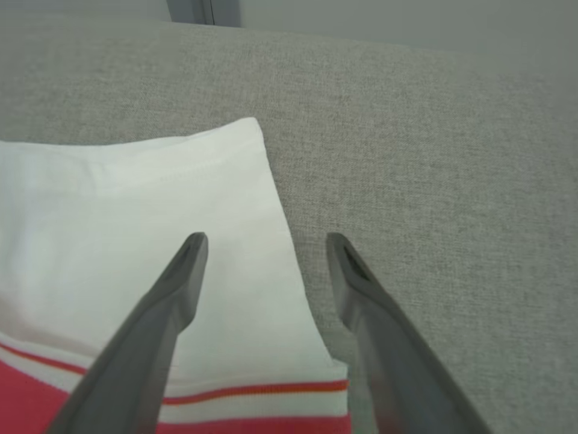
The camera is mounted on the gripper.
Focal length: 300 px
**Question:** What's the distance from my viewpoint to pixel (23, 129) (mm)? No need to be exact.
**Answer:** 134

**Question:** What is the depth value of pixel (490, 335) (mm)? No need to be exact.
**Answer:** 131

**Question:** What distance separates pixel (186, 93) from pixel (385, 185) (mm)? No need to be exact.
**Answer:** 113

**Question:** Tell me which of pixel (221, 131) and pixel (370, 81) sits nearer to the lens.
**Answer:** pixel (221, 131)

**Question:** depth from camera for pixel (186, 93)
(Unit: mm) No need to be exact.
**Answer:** 154

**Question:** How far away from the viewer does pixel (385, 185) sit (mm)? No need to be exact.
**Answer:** 148

